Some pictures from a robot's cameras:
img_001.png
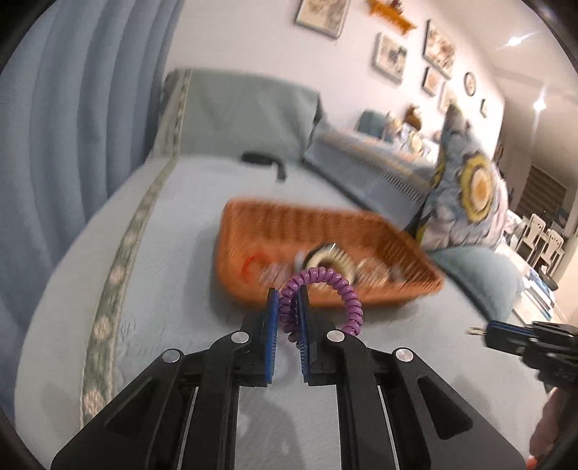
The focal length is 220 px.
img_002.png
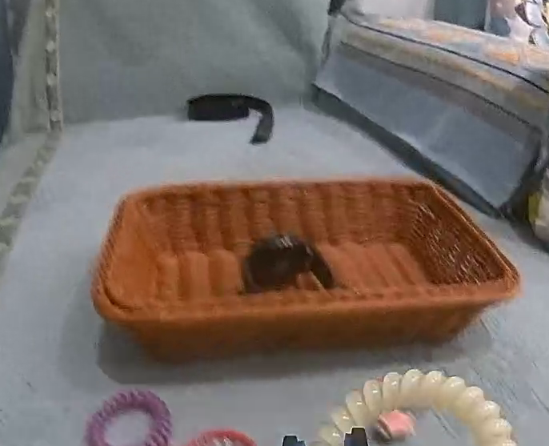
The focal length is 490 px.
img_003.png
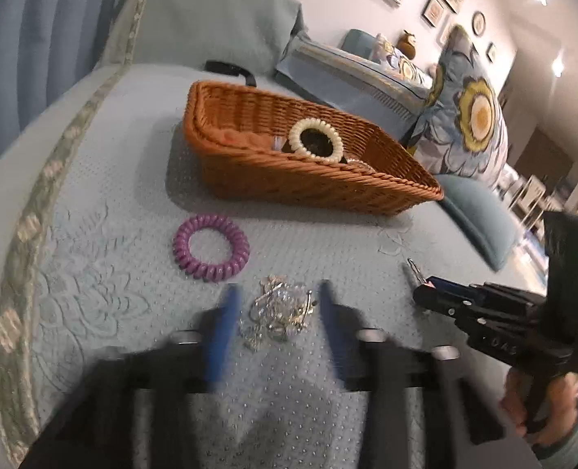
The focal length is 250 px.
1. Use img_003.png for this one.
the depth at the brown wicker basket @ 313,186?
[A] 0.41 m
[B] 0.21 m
B
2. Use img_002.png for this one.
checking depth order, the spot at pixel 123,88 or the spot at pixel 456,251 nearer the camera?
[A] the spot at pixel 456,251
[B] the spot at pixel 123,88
A
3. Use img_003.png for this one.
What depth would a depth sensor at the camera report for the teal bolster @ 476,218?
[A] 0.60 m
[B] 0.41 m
B
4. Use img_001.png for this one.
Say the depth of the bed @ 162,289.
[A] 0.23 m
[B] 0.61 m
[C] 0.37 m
A
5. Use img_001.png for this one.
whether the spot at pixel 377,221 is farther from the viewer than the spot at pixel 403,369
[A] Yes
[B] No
A
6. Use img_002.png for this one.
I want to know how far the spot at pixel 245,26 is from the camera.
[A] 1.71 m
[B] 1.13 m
B
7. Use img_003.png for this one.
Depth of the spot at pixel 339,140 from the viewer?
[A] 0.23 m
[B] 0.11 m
A
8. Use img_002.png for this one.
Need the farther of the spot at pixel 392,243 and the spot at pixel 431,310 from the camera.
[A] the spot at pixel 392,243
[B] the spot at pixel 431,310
A
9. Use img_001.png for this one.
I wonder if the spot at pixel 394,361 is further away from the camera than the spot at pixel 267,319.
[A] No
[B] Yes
A
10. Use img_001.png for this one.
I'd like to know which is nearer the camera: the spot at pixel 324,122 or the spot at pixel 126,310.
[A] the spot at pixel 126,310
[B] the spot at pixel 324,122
A
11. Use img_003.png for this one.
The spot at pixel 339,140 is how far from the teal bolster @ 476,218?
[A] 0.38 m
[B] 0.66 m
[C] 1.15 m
A
